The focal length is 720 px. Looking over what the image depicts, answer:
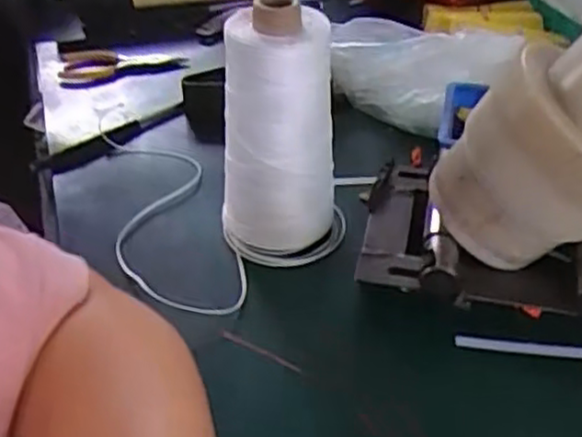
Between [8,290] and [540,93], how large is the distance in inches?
11.86

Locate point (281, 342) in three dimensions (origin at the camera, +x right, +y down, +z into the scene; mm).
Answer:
(-6, 88, 509)

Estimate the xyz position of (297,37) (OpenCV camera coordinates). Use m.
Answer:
(0.004, -0.109, 0.438)

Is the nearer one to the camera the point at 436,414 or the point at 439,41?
the point at 436,414

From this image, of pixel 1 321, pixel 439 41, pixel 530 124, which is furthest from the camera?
pixel 439 41

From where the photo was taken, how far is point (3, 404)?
0.946 feet

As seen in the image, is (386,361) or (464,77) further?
(464,77)

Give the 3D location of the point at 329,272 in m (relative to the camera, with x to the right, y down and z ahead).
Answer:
(0.028, 0.039, 0.517)

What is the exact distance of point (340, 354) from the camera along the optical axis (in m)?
0.498

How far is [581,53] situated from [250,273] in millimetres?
261

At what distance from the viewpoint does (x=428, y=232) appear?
480 mm

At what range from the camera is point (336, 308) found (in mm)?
506

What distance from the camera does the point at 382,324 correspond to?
49.3 cm

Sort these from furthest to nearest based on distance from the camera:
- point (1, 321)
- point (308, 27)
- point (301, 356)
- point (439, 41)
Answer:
point (439, 41) > point (301, 356) > point (308, 27) > point (1, 321)

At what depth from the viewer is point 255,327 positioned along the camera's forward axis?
51.5cm

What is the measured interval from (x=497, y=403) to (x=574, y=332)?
0.068m

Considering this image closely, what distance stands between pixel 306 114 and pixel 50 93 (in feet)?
1.206

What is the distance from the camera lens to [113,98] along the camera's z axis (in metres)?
0.666

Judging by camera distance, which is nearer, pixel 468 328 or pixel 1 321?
pixel 1 321

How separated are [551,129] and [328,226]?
0.183 metres

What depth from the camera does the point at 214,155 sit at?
626 mm

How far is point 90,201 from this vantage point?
593 mm

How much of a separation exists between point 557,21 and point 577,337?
366mm
